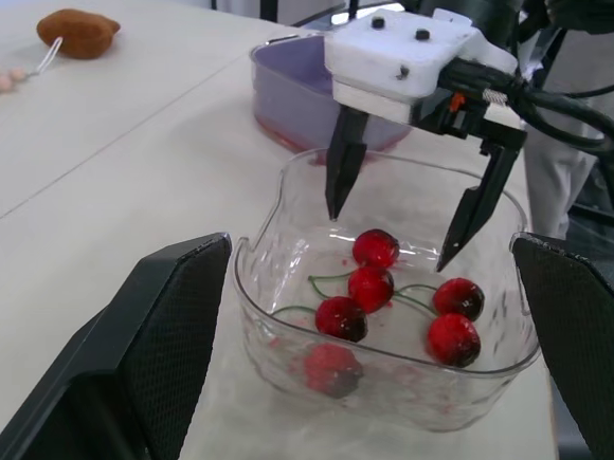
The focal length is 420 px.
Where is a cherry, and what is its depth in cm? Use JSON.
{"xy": [454, 345], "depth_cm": 22.6}
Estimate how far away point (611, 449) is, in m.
0.065
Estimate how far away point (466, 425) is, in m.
0.206
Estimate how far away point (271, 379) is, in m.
0.214
